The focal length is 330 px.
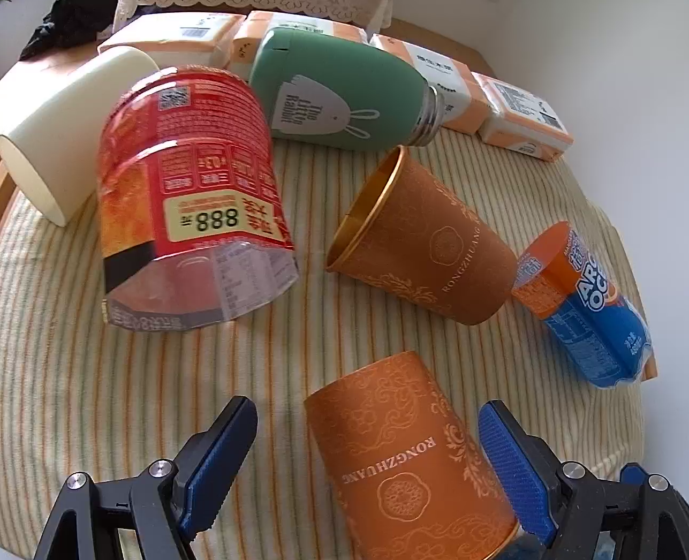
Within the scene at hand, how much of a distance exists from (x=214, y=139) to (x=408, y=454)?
0.13 m

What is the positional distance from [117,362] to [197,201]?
0.10m

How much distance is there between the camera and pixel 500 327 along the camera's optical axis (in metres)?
0.20

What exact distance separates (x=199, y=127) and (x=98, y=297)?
0.11m

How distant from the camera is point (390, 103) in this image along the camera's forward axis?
177 mm

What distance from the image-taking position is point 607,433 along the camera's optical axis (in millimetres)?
193

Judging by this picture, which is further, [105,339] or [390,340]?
[390,340]

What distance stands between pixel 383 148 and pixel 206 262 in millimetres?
132

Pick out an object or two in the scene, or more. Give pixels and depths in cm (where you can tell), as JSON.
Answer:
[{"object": "red tub", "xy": [191, 196], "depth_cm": 9.1}, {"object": "striped cloth", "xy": [73, 373]}]

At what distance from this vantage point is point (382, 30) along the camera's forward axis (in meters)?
1.06

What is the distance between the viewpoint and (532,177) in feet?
0.98

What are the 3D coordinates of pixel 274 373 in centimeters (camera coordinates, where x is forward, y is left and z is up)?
(15.3, 3.4, -4.5)

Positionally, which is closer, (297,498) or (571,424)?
(297,498)

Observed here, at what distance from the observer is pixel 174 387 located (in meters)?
0.14

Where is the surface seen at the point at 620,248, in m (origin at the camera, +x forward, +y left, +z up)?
(0.334, -0.375, 0.054)

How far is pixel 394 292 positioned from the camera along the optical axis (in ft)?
0.53

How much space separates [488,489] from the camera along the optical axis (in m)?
0.09

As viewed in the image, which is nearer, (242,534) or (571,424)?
(242,534)
